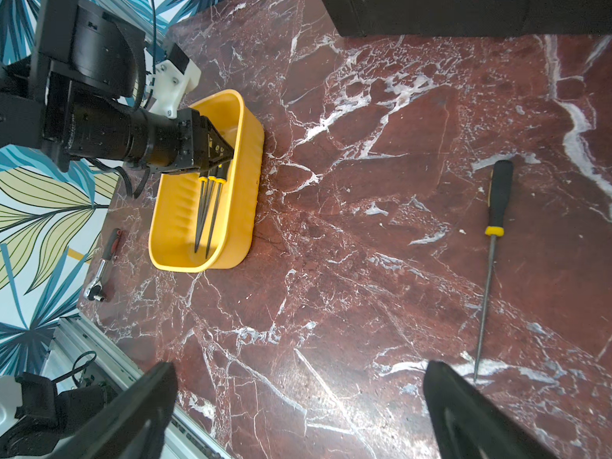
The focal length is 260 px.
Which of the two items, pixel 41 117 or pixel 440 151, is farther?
pixel 440 151

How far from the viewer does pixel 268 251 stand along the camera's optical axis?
1.167 ft

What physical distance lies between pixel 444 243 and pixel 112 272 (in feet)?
2.072

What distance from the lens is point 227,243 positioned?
1.038 ft

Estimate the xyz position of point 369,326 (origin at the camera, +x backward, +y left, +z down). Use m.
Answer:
(-0.272, -0.065, 0.093)

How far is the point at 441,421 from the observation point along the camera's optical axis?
0.088m

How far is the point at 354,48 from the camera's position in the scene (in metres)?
0.356

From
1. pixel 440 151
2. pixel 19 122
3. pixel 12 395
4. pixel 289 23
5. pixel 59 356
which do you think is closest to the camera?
pixel 19 122

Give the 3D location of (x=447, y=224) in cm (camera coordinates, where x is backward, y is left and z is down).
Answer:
(-25.6, -13.6, -0.4)

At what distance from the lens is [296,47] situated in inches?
16.29

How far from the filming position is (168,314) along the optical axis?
1.415 ft

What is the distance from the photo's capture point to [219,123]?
43.8cm

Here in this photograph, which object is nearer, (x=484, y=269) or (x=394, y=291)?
(x=484, y=269)

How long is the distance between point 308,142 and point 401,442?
0.326m

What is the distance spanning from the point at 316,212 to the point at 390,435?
0.225 meters

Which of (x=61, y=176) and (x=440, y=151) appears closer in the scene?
(x=440, y=151)

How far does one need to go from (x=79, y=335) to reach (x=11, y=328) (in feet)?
0.511

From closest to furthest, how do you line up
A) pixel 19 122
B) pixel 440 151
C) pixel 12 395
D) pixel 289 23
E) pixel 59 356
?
pixel 19 122
pixel 440 151
pixel 12 395
pixel 289 23
pixel 59 356

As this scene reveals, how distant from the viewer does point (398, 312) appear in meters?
0.261

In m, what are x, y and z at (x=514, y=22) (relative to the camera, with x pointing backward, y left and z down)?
(-0.247, -0.194, -0.180)

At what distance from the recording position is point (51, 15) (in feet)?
0.631

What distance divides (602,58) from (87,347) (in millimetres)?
856

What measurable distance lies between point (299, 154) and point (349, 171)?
0.276 feet
